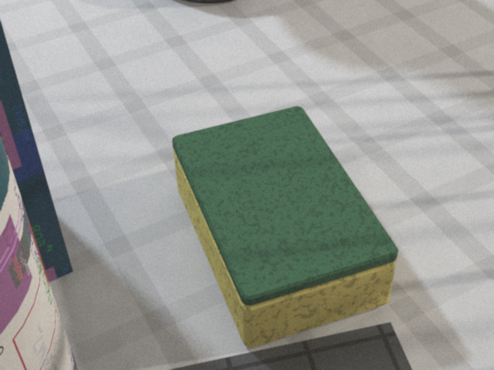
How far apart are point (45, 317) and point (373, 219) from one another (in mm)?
161

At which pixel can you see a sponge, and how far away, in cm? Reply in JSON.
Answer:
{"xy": [282, 225], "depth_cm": 31.8}

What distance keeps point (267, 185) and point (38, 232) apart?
102mm

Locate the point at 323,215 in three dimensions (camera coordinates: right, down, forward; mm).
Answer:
(33, 13, 321)

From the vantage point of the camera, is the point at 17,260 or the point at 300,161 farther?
the point at 300,161

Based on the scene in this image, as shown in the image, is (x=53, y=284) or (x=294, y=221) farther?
(x=53, y=284)

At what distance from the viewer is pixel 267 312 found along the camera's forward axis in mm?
301

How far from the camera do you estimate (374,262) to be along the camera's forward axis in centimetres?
30.4

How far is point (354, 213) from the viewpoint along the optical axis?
1.056 ft

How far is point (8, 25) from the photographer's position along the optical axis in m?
0.503

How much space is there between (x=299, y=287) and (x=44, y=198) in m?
0.112

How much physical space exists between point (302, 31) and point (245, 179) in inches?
7.27

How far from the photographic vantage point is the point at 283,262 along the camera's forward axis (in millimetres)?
303

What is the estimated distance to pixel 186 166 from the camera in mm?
345

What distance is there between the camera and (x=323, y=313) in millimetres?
316

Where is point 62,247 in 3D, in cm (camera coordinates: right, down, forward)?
(-8.2, 2.8, 33.4)

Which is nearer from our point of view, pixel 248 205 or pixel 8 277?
pixel 8 277

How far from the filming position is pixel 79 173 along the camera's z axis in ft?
1.301
